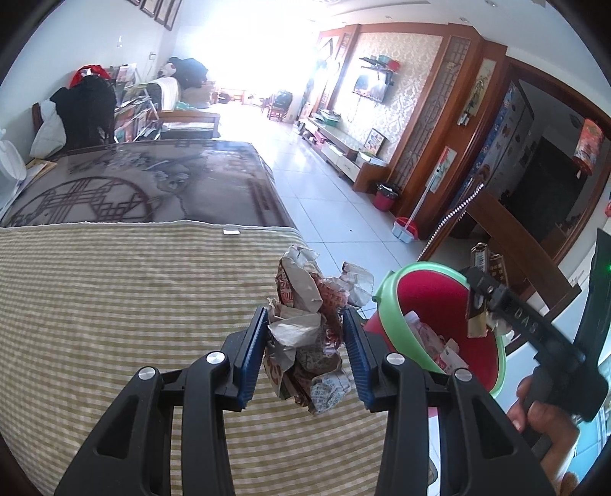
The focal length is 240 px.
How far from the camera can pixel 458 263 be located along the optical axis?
80.83 inches

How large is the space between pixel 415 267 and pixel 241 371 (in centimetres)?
32.8

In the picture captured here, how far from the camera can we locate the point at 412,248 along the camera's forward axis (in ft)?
6.581

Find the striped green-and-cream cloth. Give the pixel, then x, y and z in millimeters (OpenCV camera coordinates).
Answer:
(114,305), at (-218, 55, 198)

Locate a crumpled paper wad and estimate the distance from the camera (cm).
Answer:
(310, 332), 10.4 cm

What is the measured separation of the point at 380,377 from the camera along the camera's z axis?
0.070 metres

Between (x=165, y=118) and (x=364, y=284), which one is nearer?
(x=364, y=284)

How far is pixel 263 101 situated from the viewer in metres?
4.244

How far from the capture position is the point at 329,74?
127.81 inches

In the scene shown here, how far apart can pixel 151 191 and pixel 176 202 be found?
7.2 cm

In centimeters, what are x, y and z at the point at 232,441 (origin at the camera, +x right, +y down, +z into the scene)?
(-6.3, 16.0, 15.0)

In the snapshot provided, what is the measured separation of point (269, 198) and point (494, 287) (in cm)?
40.5

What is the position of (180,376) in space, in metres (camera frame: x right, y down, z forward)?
(-0.045, 0.043, 0.068)

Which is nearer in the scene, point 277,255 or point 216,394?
point 216,394

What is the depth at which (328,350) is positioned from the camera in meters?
0.109

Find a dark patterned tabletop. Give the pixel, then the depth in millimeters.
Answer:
(144, 183), 375 millimeters

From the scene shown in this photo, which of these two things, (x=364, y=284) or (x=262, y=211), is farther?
(x=262, y=211)

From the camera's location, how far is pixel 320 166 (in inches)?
111.35

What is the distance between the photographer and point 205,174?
0.455 meters

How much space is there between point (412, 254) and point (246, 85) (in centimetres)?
456.1
